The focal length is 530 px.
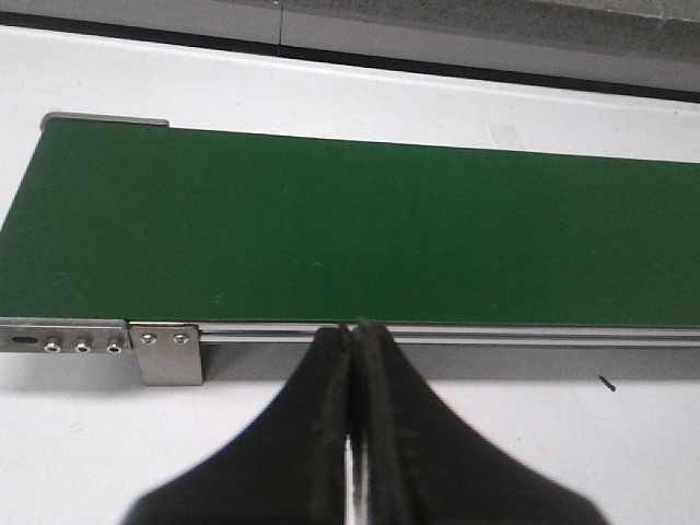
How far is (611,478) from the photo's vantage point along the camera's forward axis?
33.0 cm

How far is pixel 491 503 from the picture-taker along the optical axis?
6.0 cm

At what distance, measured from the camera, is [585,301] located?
325mm

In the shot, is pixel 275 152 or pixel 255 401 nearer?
pixel 255 401

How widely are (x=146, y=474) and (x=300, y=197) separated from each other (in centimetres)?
18.0

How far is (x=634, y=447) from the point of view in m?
0.345

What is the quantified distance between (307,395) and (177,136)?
310 mm

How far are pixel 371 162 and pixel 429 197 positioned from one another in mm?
48

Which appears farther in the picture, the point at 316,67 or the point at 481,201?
the point at 316,67

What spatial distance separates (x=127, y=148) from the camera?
1.141ft

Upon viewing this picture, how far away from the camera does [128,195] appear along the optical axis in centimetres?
32.4

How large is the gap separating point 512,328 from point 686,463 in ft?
0.512

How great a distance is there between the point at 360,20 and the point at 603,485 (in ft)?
1.450

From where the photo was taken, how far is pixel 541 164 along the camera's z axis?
1.320 feet

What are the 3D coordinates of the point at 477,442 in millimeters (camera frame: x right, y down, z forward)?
(17, 28, 73)

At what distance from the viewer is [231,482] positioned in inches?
2.49

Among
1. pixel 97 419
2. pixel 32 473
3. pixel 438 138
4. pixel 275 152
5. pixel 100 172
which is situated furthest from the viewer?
pixel 438 138

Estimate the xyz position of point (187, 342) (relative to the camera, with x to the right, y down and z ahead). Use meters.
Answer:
(-0.087, 0.056, 0.286)

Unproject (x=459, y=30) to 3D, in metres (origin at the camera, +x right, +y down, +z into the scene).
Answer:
(0.109, -0.207, 0.538)

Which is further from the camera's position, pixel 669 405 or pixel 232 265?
pixel 669 405

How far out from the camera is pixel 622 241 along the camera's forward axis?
0.363m

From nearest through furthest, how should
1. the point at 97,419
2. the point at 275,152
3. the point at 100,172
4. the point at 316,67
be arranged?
the point at 97,419
the point at 100,172
the point at 275,152
the point at 316,67

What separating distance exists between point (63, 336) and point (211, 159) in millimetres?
142
